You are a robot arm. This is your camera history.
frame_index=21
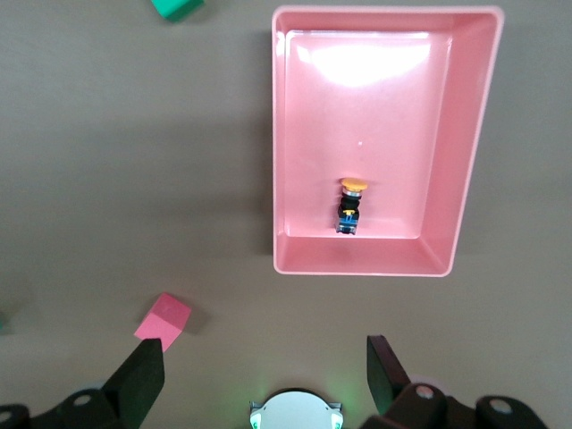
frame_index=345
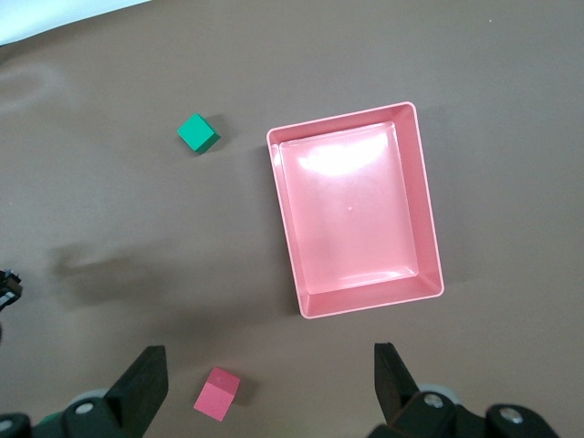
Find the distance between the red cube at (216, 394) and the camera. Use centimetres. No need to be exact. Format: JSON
{"estimate_cm": 66}
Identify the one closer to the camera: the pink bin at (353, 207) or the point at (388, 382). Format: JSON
{"estimate": "point at (388, 382)"}
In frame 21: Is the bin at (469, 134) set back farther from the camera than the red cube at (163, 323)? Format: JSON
{"estimate": false}
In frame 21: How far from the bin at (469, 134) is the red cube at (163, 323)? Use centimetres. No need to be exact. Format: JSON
{"estimate_cm": 53}
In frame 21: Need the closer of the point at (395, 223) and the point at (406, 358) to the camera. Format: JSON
{"estimate": "point at (395, 223)"}
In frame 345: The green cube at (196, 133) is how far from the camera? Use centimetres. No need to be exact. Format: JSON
{"estimate_cm": 62}
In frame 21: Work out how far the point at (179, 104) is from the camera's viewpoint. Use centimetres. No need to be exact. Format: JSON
{"estimate_cm": 49}
